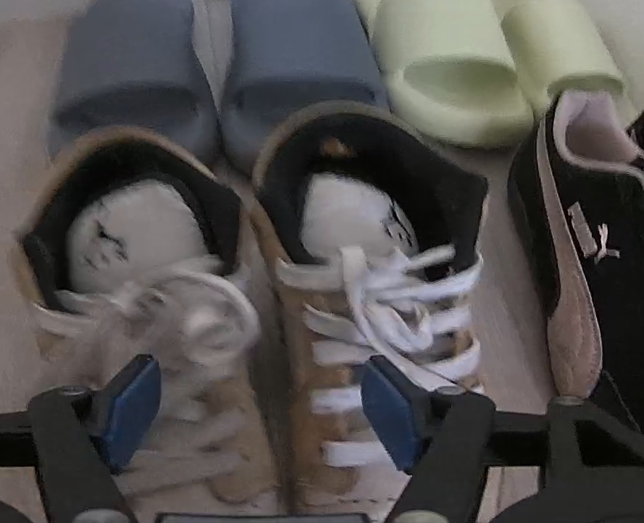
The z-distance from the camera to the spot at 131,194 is 20cm.
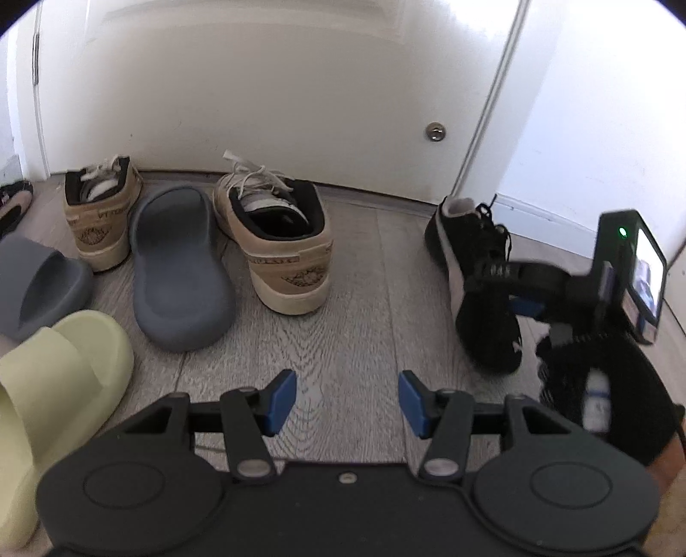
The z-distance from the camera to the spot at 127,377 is 20cm.
